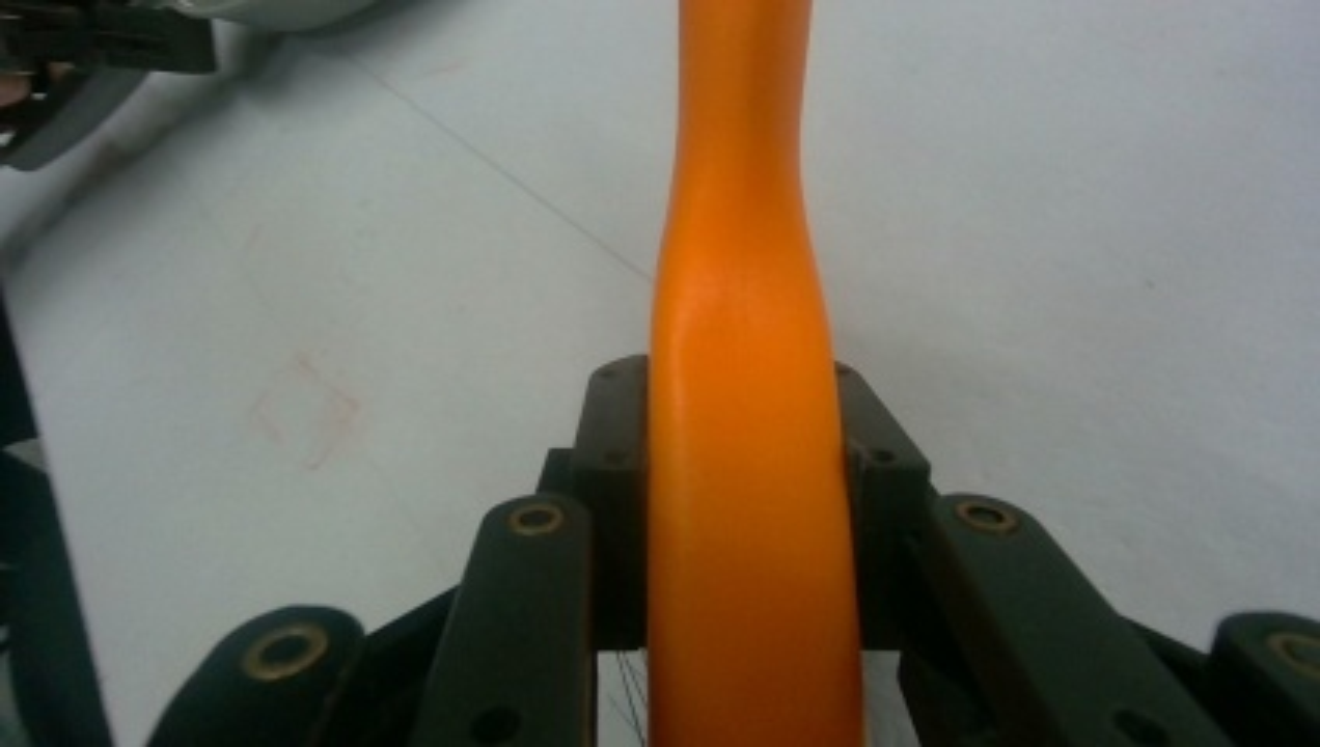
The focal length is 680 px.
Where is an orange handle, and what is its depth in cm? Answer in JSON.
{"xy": [754, 661], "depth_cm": 7.0}
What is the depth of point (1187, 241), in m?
0.14
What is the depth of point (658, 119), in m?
0.20
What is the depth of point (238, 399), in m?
0.23
